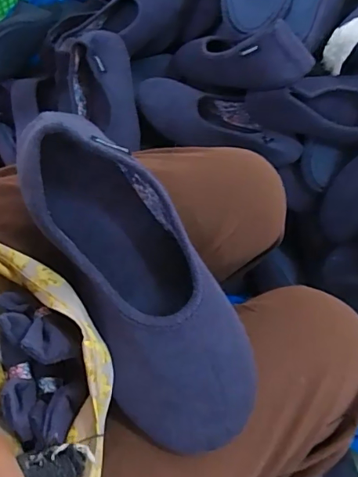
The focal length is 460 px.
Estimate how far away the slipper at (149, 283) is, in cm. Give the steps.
Edge pixels: (65, 113), (216, 448)
Actual span across the line of sight ≈ 24.0 cm
Span in the image = √((216 − 65)² + (448 − 113)²) = 367 px
Depth = focal length × actual span ÷ span in the image = 460 × 24.0 ÷ 367 = 30.1 cm
